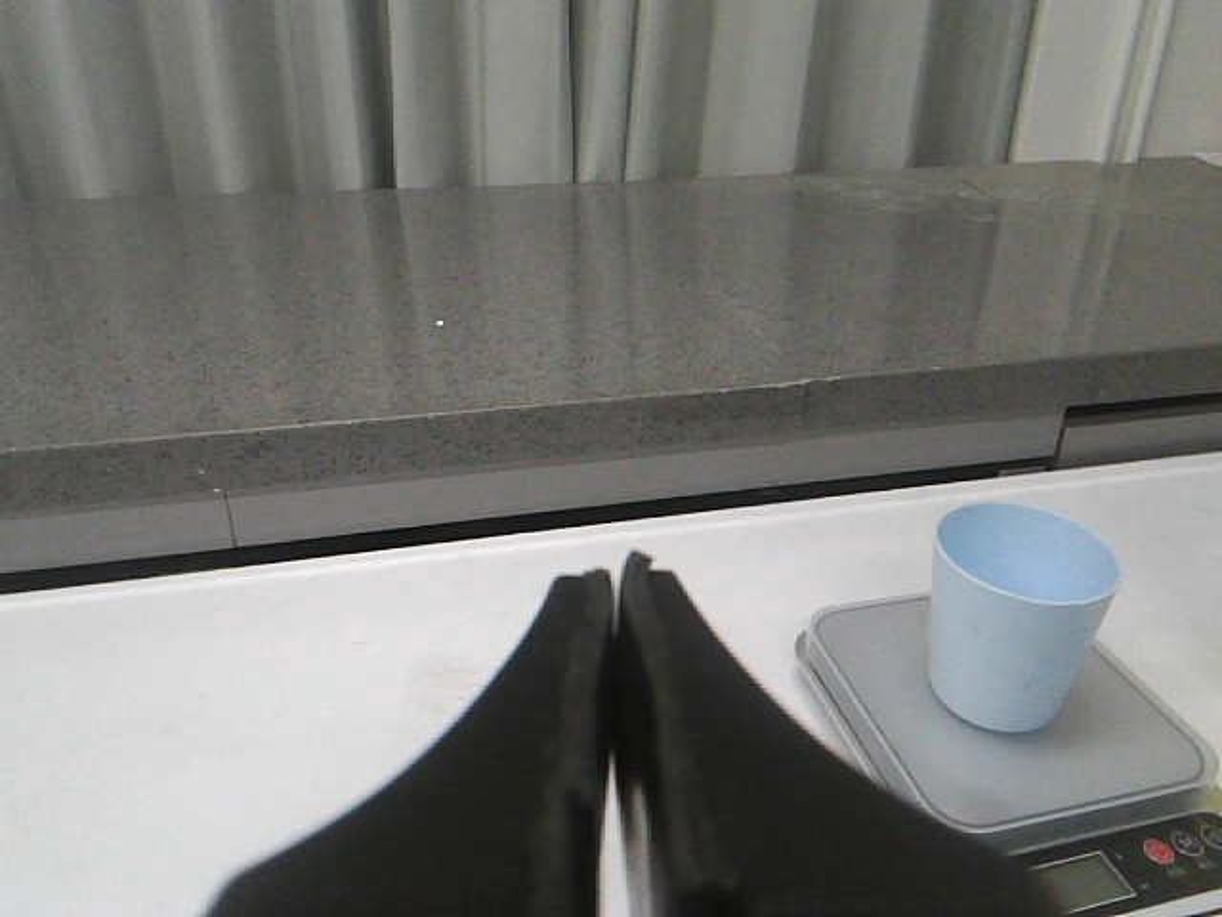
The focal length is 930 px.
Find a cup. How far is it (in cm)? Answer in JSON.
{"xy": [1024, 577], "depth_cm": 43.0}
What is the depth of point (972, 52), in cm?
122.6
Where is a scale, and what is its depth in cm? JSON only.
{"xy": [1100, 801], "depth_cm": 38.8}
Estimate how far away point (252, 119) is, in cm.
107.8
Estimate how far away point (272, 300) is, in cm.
75.6
